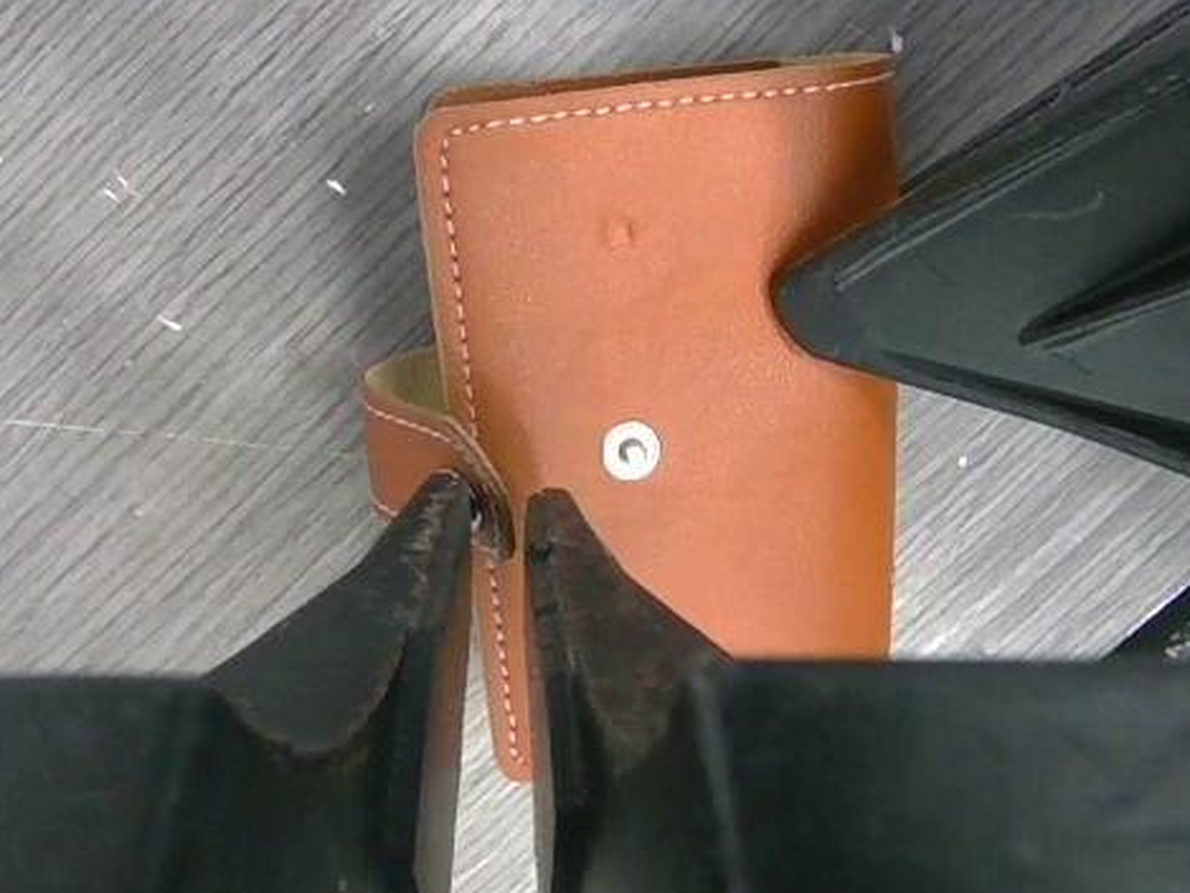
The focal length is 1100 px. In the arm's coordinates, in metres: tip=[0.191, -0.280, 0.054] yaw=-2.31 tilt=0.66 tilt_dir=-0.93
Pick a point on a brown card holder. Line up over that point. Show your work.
Brown card holder: at (625, 196)
Going straight down, the gripper lands at: (459, 423)
Offset right in the image: about 0.020 m
Offset up in the image: about 0.041 m
Image right, in the arm's axes = (cos(yaw), sin(yaw)) = (cos(-2.31), sin(-2.31)) = (-0.674, -0.739)
Image up, in the arm's axes = (-sin(yaw), cos(yaw)) = (0.739, -0.674)
Move = offset right * image right + offset up * image up = 0.020 * (-0.674, -0.739) + 0.041 * (0.739, -0.674) = (0.017, -0.042) m
Goal = tip + move = (0.191, -0.280) + (0.017, -0.042) = (0.208, -0.322) m
Distance to move = sqrt(0.017^2 + (-0.042)^2) = 0.045 m
Lined up before moving (within 0.02 m)? 0.045 >= 0.02, so no
